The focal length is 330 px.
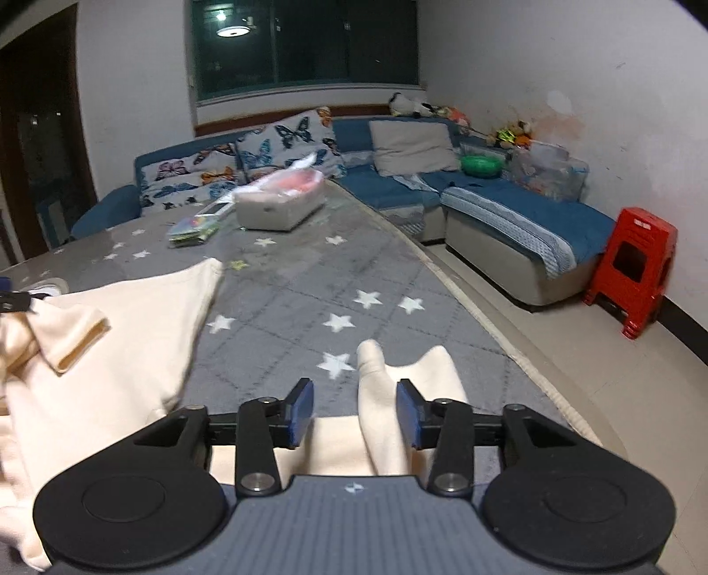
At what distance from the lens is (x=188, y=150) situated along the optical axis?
5.392 feet

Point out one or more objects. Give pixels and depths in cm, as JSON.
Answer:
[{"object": "red stool", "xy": [632, 270], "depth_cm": 105.4}]

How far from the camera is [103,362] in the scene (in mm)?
211

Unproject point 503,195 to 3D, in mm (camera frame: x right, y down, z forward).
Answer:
(765, -565, 1492)

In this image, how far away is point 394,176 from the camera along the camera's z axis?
1.890 m

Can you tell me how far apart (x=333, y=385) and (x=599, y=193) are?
193.9 cm

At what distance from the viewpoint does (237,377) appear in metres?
0.212

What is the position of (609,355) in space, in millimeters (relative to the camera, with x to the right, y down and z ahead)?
(1043, 200, 1028)

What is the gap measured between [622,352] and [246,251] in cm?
144.1

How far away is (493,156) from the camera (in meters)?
1.836

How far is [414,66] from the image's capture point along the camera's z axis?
99.39 inches

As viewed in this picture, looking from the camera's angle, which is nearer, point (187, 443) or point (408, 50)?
point (187, 443)

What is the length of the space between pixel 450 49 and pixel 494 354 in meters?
2.943

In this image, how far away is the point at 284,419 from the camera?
9.1cm

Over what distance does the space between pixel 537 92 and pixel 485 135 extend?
58.0 cm

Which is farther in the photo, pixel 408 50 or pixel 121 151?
pixel 408 50

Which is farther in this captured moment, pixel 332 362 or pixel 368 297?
pixel 368 297

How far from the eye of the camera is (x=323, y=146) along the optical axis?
1.847 meters
